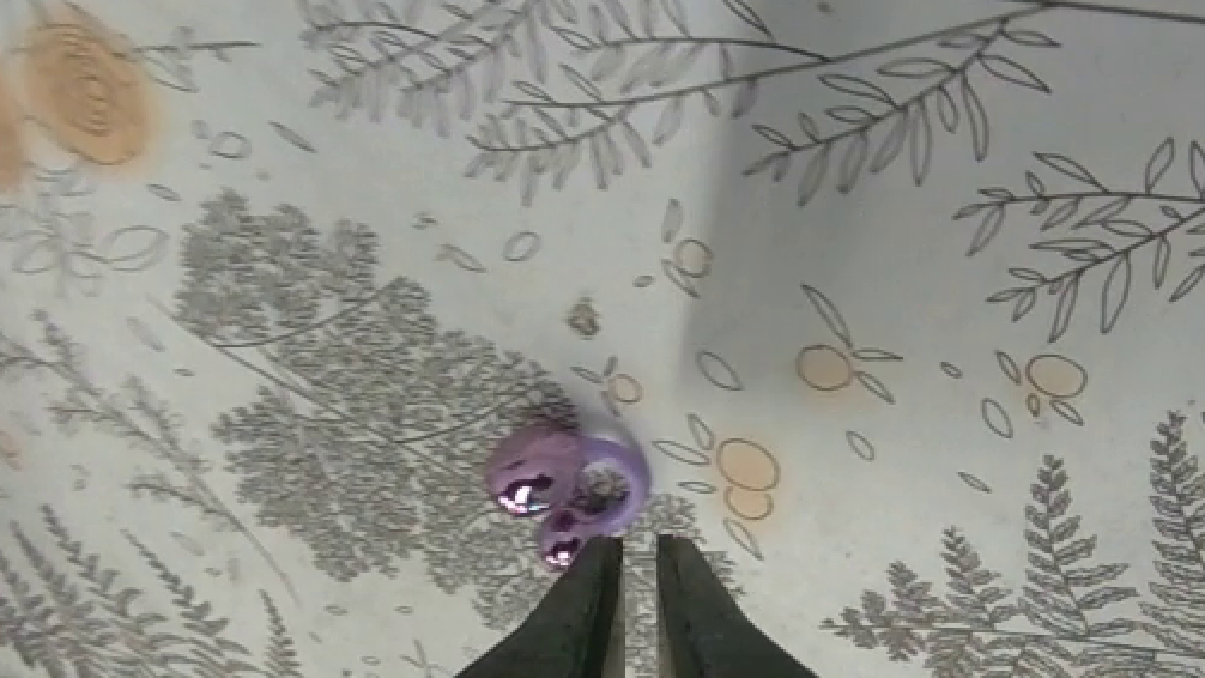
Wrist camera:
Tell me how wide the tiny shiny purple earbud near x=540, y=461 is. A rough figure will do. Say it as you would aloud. Two centimetres.
